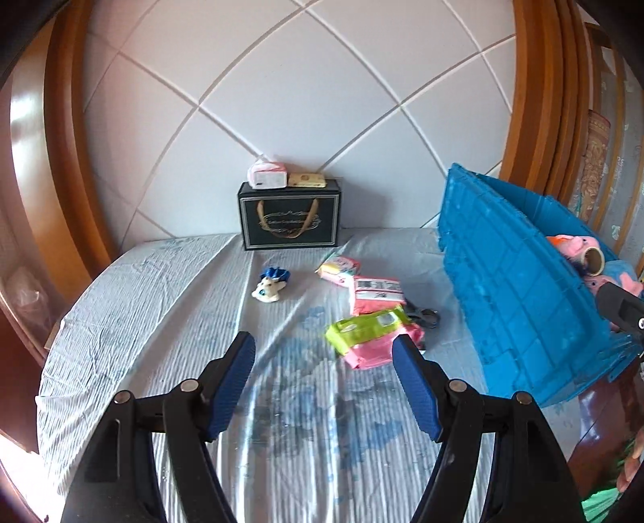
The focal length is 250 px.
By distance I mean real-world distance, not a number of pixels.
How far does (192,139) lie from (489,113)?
980 mm

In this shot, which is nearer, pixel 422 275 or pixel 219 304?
pixel 219 304

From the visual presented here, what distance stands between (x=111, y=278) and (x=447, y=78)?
1.224m

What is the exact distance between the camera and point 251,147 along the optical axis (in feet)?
2.046

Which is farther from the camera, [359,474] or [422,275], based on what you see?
[422,275]

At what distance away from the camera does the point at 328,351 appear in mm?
449

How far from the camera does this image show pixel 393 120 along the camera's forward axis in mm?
613

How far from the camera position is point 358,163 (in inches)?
27.23

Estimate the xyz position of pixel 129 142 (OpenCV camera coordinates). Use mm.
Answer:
(-605, -410, 518)

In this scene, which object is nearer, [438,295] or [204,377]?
[204,377]

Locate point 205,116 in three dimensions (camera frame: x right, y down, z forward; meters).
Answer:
(-0.328, -0.440, 0.539)

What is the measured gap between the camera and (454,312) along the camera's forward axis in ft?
1.749

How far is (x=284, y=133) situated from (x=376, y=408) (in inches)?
27.37

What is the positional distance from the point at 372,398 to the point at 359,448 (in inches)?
3.72

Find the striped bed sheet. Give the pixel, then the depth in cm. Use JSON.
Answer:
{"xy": [169, 306], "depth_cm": 51.0}

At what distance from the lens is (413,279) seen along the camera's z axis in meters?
0.624

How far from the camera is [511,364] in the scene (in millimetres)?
264

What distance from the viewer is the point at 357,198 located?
764 millimetres
